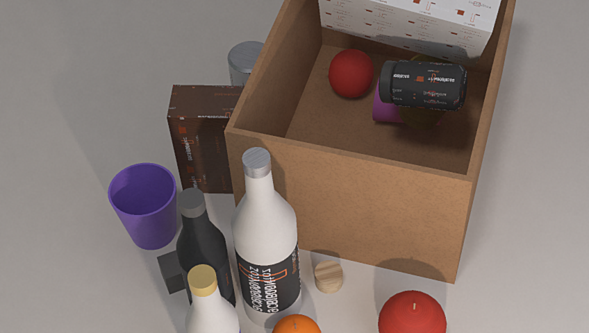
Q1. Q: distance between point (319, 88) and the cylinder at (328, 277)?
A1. 0.36 metres.

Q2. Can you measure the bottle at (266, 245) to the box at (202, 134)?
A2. 0.25 metres.

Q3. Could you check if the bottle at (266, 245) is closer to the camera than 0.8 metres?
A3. No.

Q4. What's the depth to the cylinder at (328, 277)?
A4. 1.21 metres.

